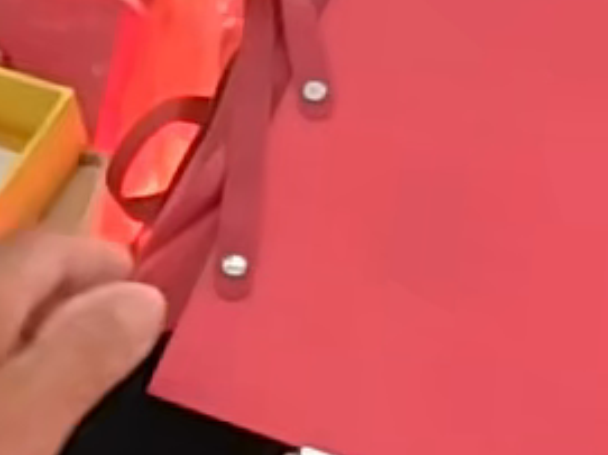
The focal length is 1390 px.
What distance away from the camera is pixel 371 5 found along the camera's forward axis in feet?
1.665

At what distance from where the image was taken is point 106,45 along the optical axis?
0.860 metres

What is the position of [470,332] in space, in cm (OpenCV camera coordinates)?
(5.4, 3.4, 45.2)

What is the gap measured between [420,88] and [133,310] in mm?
160

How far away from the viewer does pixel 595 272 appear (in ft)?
1.521

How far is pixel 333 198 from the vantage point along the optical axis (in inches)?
18.44

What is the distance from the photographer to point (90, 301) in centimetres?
37.7

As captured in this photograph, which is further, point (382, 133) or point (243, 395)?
point (382, 133)

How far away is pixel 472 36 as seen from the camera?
0.508 meters

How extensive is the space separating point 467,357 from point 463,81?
0.107 metres

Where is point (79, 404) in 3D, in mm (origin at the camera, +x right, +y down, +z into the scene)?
(-58, 45, 359)

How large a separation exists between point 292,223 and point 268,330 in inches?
1.57

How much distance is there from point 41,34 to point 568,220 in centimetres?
48.6

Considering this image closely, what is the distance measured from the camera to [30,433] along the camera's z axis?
0.342 m

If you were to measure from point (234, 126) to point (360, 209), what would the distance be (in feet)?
0.170

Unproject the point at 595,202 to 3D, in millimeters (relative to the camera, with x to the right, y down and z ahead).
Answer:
(100, -9, 475)

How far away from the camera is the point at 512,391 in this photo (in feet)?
1.448

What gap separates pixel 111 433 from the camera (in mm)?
502

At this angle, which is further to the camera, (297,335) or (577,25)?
(577,25)

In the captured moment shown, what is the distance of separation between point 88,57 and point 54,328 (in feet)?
1.704
